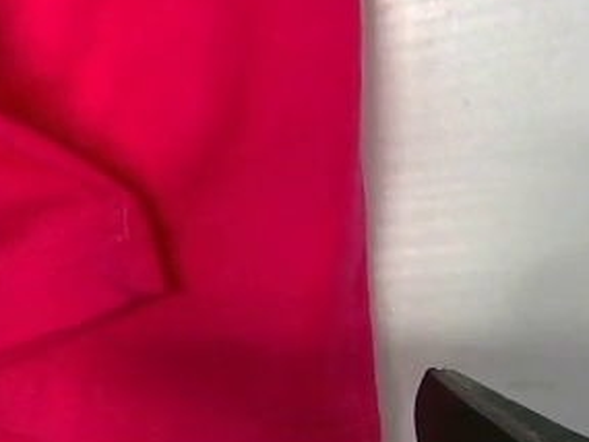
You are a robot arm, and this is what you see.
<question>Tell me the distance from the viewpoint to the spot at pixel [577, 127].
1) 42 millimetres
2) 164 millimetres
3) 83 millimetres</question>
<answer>2)</answer>
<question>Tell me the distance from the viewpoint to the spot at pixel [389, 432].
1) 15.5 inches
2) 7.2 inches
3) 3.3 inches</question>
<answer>2)</answer>
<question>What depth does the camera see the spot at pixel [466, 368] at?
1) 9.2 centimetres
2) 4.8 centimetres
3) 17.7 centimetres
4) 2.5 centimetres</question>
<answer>3)</answer>
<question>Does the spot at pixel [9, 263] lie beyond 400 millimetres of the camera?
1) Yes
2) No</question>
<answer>2)</answer>
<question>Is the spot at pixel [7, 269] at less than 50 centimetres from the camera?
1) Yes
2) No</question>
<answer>1)</answer>
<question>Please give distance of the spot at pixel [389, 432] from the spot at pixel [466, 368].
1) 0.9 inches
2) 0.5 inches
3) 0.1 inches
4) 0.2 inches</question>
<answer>1)</answer>
